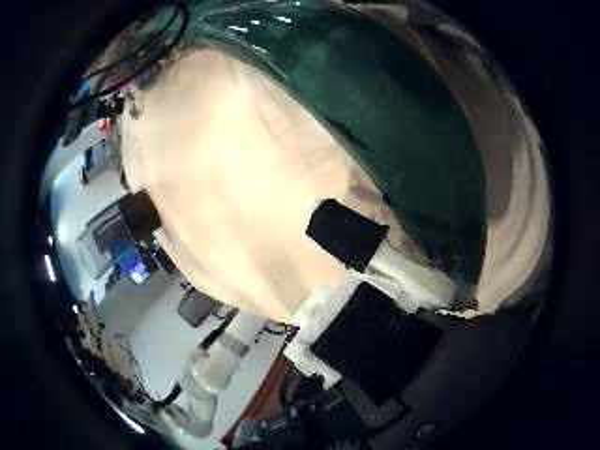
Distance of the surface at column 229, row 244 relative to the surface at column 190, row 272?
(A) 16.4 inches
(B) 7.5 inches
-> A
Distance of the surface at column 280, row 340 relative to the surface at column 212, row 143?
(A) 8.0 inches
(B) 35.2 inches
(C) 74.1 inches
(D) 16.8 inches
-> C
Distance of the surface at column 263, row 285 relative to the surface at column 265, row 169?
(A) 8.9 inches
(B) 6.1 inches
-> B
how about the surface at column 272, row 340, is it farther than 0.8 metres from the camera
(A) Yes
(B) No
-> A
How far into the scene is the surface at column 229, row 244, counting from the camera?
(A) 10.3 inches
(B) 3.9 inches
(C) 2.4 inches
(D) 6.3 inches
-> D
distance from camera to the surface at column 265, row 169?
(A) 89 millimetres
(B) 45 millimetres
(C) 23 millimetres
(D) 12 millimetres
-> A
